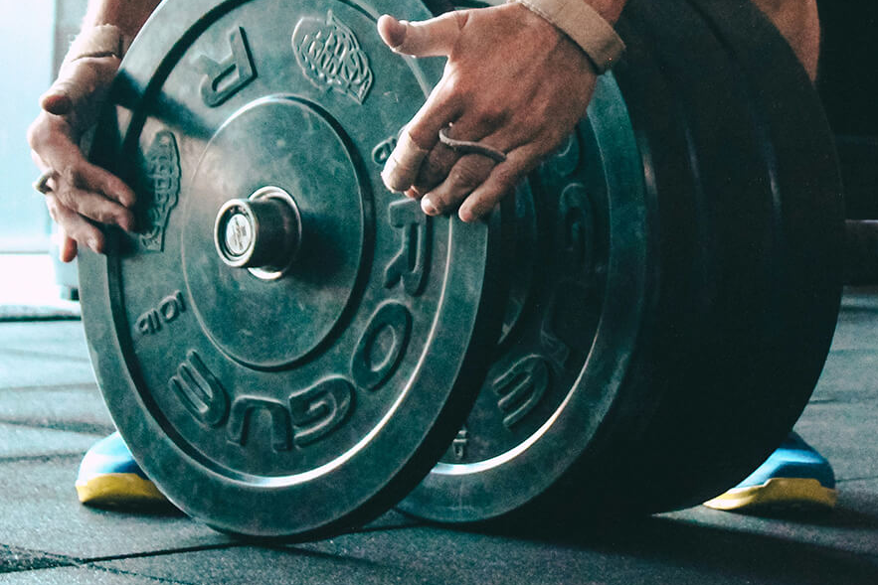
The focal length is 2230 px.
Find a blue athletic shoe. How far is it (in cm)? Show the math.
Position in the image: (784, 482)
Opposite edges: (706, 504), (830, 468)
Apparent size = sqrt((830 - 706)^2 + (504 - 468)^2) = 129 px
Actual size: about 10.6 cm
Depth = focal length * actual size / apparent size = 2230 * 10.6 / 129 = 183.2 cm
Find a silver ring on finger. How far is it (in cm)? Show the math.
Position in the image: (471, 148)
Opposite edges: (440, 138), (506, 159)
Apparent size = sqrt((506 - 440)^2 + (159 - 138)^2) = 69 px
Actual size: about 4.6 cm
Depth = focal length * actual size / apparent size = 2230 * 4.6 / 69 = 148.7 cm
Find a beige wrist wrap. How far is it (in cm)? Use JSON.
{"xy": [572, 18], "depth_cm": 152.2}
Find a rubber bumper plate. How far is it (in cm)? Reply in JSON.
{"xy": [281, 246], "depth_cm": 158.6}
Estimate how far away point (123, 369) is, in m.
1.688
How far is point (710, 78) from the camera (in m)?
1.708
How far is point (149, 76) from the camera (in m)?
1.697
